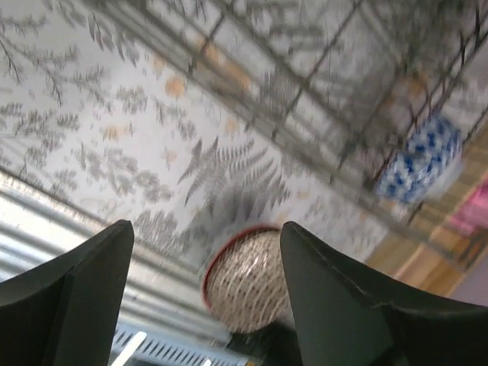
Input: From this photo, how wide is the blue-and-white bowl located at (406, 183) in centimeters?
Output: approx. 4.5 centimetres
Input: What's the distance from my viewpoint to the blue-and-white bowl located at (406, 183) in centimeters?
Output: approx. 37.1 centimetres
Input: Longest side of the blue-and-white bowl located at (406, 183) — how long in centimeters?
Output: approx. 9.8 centimetres
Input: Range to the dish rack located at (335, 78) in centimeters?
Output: approx. 40.8 centimetres
